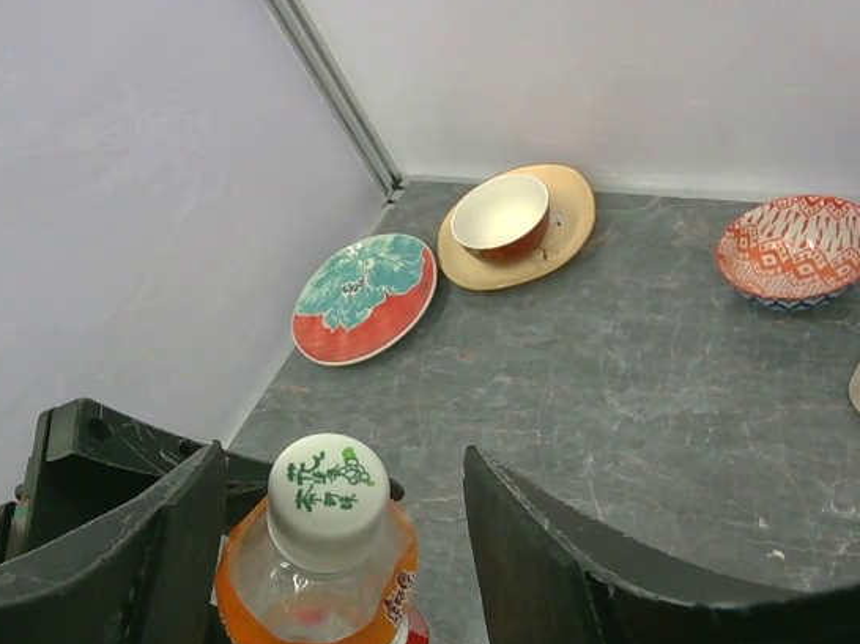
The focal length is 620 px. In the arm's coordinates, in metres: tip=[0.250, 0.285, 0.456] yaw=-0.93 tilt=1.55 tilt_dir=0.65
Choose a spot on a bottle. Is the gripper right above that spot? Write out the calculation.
Bottle: pixel (315, 573)
Spot straight below the gripper: (349, 463)
Error right in the image ~ -0.022 m
Error up in the image ~ -0.016 m
Image right, in the arm's axes = (cos(yaw), sin(yaw)) = (cos(-0.93), sin(-0.93)) = (0.598, -0.802)
Image up, in the arm's axes = (-sin(yaw), cos(yaw)) = (0.802, 0.598)
Move = error right * image right + error up * image up = -0.022 * (0.598, -0.802) + (-0.016) * (0.802, 0.598) = (-0.026, 0.008) m
Goal = tip + move = (0.250, 0.285) + (-0.026, 0.008) = (0.224, 0.293) m
Distance to move = sqrt((-0.026)**2 + 0.008**2) = 0.027 m
Lined up (within 0.02 m)? 0.027 >= 0.02, so no
